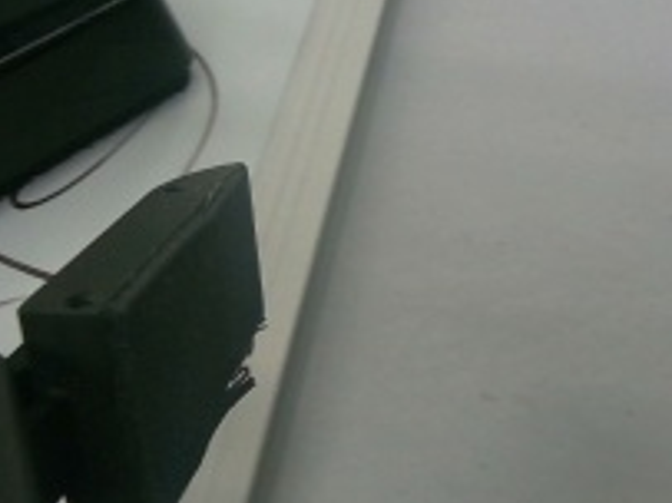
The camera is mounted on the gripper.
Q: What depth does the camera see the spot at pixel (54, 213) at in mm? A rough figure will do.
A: ~160 mm
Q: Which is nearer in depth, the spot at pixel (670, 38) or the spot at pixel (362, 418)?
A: the spot at pixel (362, 418)
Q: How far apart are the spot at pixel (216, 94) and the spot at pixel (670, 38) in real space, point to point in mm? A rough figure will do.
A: ~112 mm
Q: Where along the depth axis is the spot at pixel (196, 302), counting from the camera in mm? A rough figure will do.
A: ~84 mm
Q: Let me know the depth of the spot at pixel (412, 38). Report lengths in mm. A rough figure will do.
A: ~178 mm
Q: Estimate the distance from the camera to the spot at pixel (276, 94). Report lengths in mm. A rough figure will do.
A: ~166 mm
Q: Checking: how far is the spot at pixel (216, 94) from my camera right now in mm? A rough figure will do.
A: ~168 mm
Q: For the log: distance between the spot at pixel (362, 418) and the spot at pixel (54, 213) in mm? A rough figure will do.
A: ~76 mm
